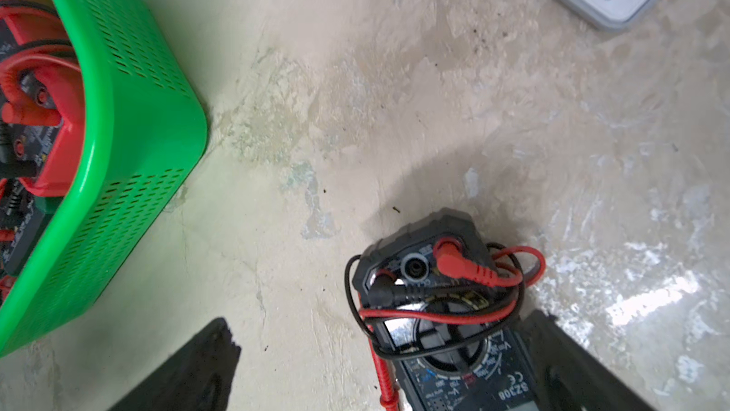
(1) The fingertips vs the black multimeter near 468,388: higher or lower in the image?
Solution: Higher
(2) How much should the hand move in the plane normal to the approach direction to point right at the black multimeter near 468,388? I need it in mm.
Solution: Right 41 millimetres; down 66 millimetres
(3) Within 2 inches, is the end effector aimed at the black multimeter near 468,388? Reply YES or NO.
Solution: NO
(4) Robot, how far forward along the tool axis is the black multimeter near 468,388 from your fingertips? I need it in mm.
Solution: About 23 millimetres
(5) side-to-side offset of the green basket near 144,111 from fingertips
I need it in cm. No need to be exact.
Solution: Left 16 centimetres
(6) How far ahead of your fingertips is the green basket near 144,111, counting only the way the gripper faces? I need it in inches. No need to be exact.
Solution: About 5 inches
